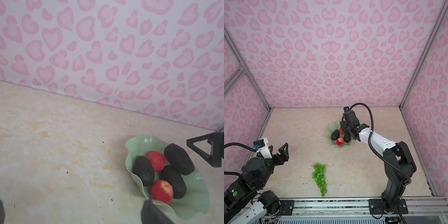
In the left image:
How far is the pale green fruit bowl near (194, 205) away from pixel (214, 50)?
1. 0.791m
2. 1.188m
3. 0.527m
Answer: 3
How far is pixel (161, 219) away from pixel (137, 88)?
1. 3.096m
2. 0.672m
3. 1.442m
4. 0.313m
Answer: 2
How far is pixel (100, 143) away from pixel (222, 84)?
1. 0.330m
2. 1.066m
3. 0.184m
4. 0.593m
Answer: 4
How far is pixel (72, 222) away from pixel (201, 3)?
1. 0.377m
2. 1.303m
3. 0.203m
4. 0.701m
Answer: 4
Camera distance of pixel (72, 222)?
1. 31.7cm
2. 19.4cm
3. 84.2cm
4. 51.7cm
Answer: 1
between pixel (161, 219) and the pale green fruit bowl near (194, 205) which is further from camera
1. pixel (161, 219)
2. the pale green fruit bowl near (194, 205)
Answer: 2
